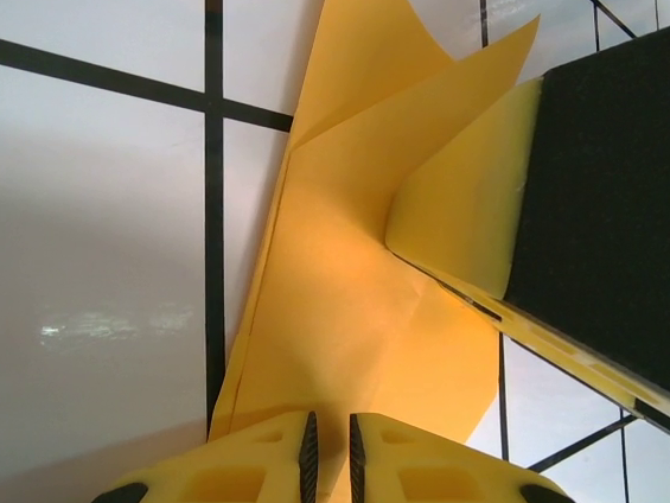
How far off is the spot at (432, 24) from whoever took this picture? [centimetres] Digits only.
14.1
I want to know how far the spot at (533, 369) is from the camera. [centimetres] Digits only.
16.4
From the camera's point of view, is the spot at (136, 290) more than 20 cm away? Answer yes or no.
No
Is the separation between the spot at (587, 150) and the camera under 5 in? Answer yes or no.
Yes
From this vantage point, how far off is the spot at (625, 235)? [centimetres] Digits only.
6.2
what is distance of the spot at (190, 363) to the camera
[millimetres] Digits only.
84
